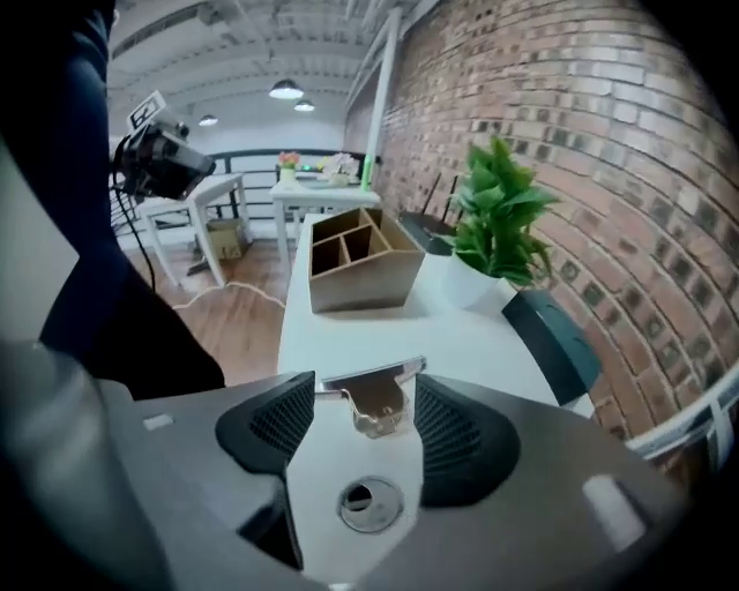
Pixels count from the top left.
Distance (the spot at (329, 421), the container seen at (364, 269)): 7.4 inches
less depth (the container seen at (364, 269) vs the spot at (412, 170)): the container seen at (364, 269)
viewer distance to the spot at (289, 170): 35.4 inches
